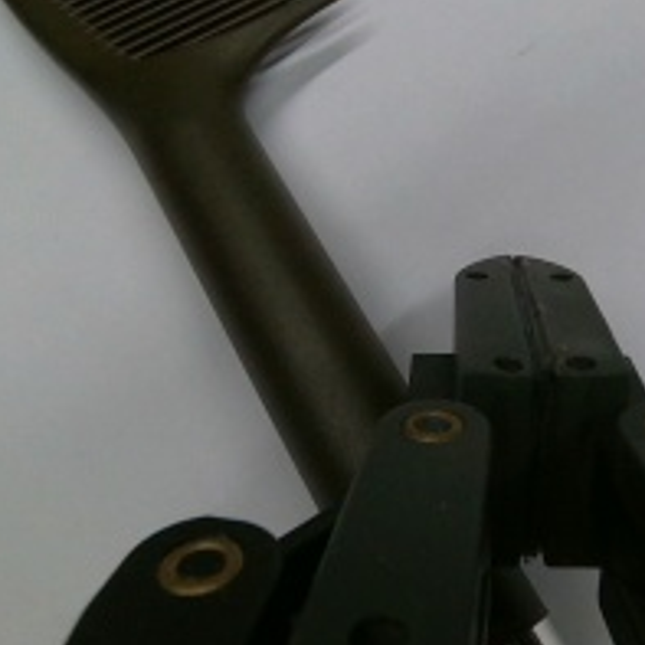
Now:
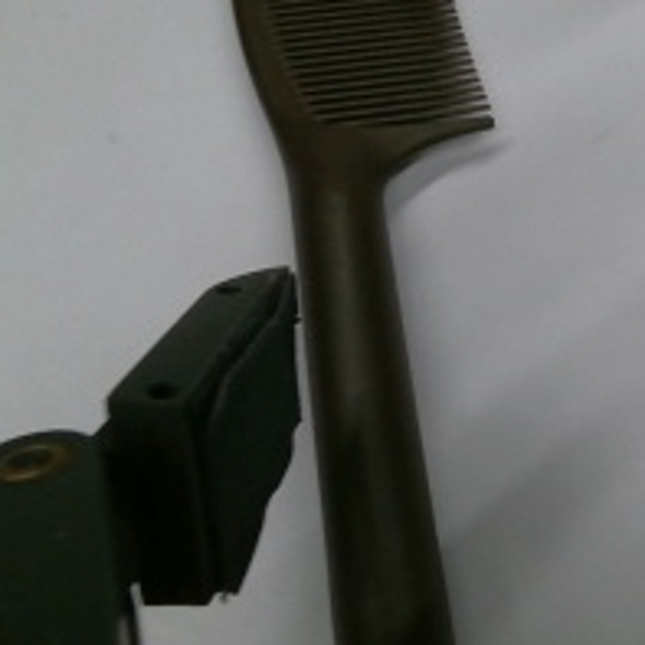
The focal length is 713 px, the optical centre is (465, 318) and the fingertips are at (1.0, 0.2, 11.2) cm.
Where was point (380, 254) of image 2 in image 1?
[263, 175]
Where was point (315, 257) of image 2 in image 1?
[188, 200]
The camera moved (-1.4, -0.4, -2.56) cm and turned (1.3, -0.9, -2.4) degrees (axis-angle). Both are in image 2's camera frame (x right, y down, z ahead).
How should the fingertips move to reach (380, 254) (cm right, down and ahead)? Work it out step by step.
Same point in image 1: (263, 175)
Lens distortion: small
With the camera's turn undone = (263, 175) rotated by (-1.3, 0.9, 2.4) degrees = (282, 184)
Disparity in x = 282 - 380 = -98 px
Pixels from centre = 282 - 465 = -183 px
Depth = (focal length * move right - pixels from centre * move ahead) / disparity = (713 * (-1.4) - (-183) * (-2.56)) / (-98) = (-998.2 - 468.48) / (-98) = -1466.68 / (-98) = 15.0 cm
Right of the camera = (x - centre x) * depth / focal length = (380 - 465) * 15.0 / 713 = -1.8 cm
Down from the camera = (y - centre y) * depth / focal length = (254 - 318) * 15.0 / 713 = -1.3 cm
From the fingertips = (right, down, depth) - fingertips = (-1.8, -1.3, 15.0) - (1.0, 0.2, 11.2) = (-2.8, -1.5, 3.8) cm
Between the fingers? no
